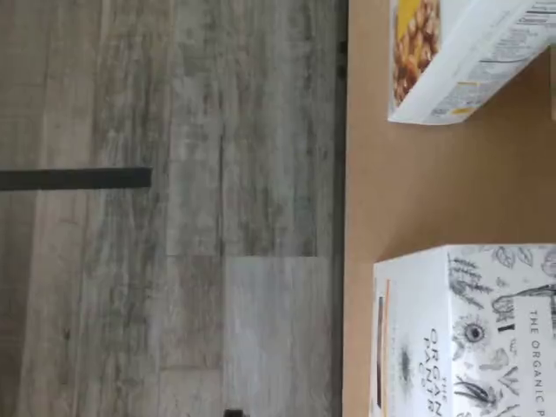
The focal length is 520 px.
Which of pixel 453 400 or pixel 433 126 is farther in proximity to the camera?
pixel 433 126

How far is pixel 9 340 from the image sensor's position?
1.491 ft

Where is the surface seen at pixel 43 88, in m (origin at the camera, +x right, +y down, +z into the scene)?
(-0.224, -0.120, 0.487)

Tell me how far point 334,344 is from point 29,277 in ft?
0.90

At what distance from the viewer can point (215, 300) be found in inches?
18.15

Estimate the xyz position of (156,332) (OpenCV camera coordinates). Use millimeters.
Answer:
(-112, 99, 456)

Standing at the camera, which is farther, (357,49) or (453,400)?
(357,49)

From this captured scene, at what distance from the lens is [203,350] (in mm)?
455

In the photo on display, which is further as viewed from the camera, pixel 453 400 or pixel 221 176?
pixel 221 176

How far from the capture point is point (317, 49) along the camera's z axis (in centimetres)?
49.5

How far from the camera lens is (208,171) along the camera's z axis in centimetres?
47.7

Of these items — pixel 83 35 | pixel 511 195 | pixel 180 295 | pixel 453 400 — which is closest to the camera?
pixel 453 400

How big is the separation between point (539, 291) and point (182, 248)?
0.32 meters

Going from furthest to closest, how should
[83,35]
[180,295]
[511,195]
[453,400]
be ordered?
[83,35]
[180,295]
[511,195]
[453,400]

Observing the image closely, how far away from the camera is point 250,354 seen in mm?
455

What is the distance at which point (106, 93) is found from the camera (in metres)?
0.49

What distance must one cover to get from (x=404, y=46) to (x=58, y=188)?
321mm

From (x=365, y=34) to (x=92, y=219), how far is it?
0.928 feet

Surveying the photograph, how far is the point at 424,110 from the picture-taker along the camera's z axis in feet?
1.23

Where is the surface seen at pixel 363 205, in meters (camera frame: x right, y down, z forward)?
(0.060, -0.010, 0.401)

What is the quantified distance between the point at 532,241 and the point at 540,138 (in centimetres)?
8.1

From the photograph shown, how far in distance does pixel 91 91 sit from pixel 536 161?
0.39 m

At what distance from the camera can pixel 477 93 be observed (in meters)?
0.34
